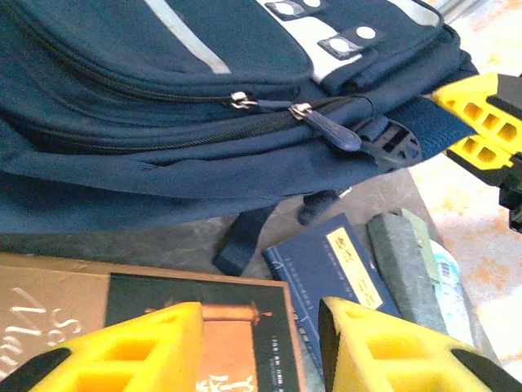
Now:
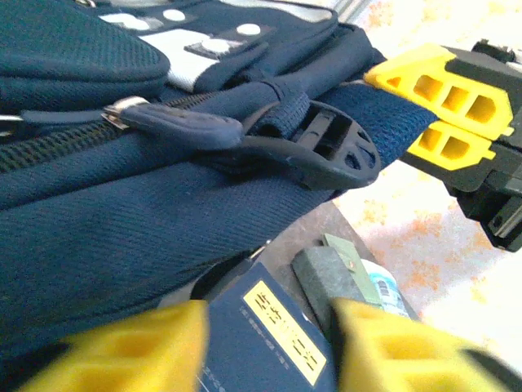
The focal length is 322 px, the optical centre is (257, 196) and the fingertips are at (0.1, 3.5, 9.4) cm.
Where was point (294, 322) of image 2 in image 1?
[363, 267]
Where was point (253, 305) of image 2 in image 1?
[333, 243]
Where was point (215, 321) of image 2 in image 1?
[304, 245]
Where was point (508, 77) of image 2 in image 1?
out of view
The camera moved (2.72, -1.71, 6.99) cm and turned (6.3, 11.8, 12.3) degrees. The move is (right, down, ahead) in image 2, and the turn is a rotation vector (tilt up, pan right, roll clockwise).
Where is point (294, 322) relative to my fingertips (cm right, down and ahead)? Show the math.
In image 1: (363, 267)
Lens distortion: small
Without the rotation = (363, 267) rotated by (-6.3, -11.8, -12.3) degrees = (311, 283)
Shift in y = 283 - 322 = -39 px
Pixels from centre = 283 - 196 = 87 px
Depth = (focal length × move down - pixels from centre × move ahead) / shift = (322 × (-1.71) - 87 × 6.99) / (-39) = (-550.62 - 608.13) / (-39) = -1158.75 / (-39) = 29.7 cm
Right of the camera = (x - centre x) × depth / focal length = (294 - 257) × 29.7 / 322 = 3.4 cm
Down from the camera = (y - centre y) × depth / focal length = (322 - 196) × 29.7 / 322 = 11.6 cm
Offset = (right, down, depth) - fingertips = (3.4, 11.6, 29.7) - (0.1, 3.5, 9.4) = (3.3, 8.1, 20.3) cm
Between the fingers? no
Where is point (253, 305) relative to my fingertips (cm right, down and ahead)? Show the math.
In image 1: (333, 243)
Lens distortion: small
Without the rotation = (333, 243) rotated by (-6.3, -11.8, -12.3) degrees = (278, 268)
Shift in y = 268 - 305 = -37 px
Pixels from centre = 268 - 196 = 72 px
Depth = (focal length × move down - pixels from centre × move ahead) / shift = (322 × (-1.71) - 72 × 6.99) / (-37) = (-550.62 - 503.28) / (-37) = -1053.9 / (-37) = 28.5 cm
Right of the camera = (x - centre x) × depth / focal length = (253 - 257) × 28.5 / 322 = -0.4 cm
Down from the camera = (y - centre y) × depth / focal length = (305 - 196) × 28.5 / 322 = 9.6 cm
Offset = (right, down, depth) - fingertips = (-0.4, 9.6, 28.5) - (0.1, 3.5, 9.4) = (-0.5, 6.1, 19.1) cm
Between the fingers? no
